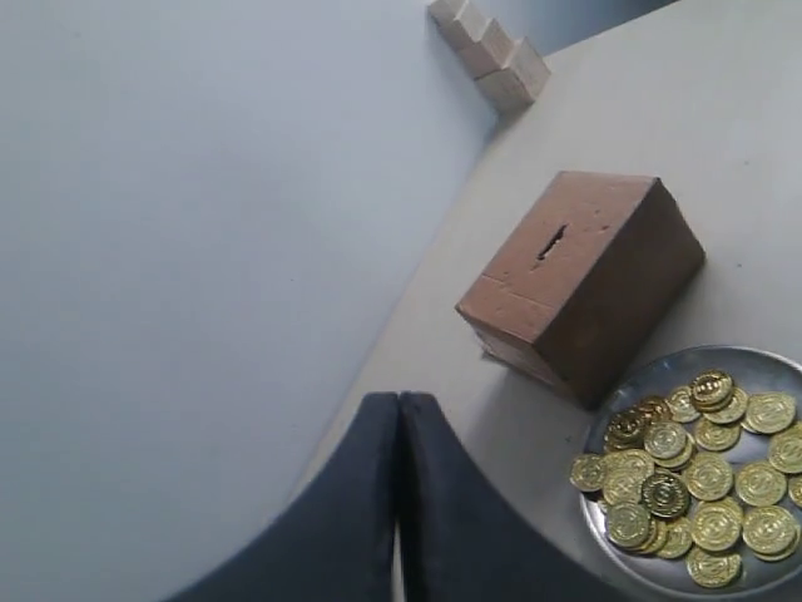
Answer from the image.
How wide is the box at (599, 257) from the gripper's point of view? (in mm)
217
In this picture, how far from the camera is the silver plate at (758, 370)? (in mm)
480
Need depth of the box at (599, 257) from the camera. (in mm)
532
